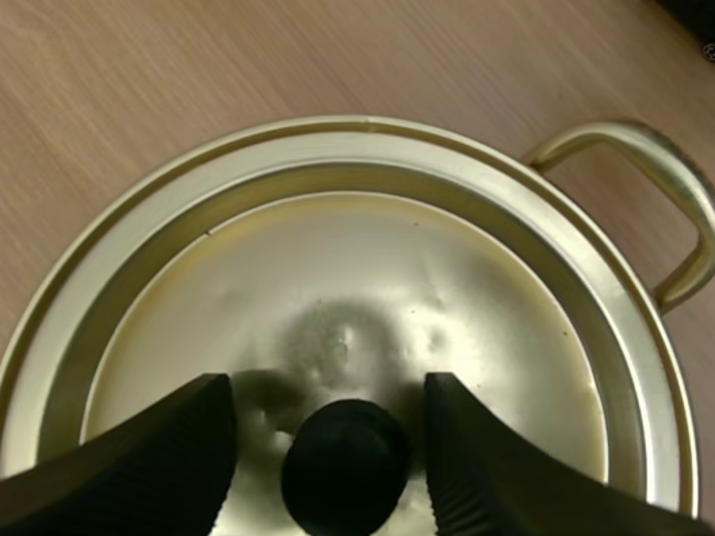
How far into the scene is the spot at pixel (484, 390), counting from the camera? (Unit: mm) 141
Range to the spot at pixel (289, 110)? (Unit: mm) 221
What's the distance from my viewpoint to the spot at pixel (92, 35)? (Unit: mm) 227
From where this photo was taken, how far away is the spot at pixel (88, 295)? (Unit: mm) 138
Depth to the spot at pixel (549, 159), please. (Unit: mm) 141
